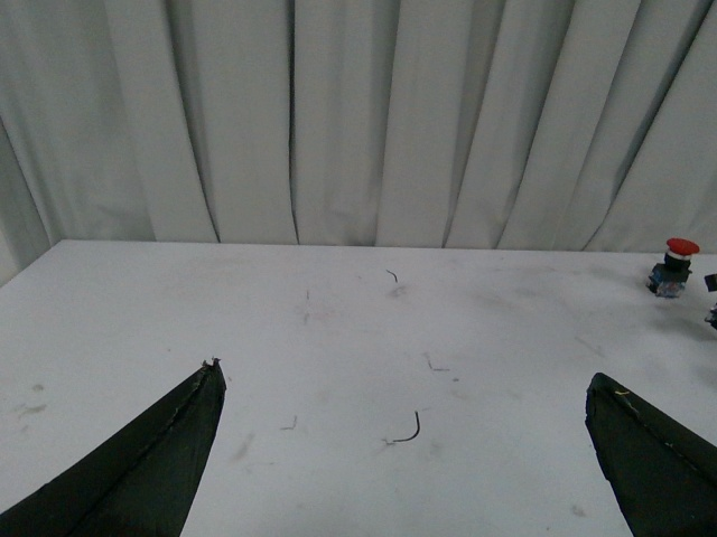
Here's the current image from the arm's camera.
Operator: How do the spot at (149, 357) and the spot at (226, 506) compare, which is closer to the camera?
Robot: The spot at (226, 506).
Operator: Is the spot at (558, 110) more than 38 centimetres from where the picture was taken?
Robot: Yes.
Operator: Where along the depth axis is the spot at (182, 348), counting from the camera?
Robot: 48.7 centimetres.
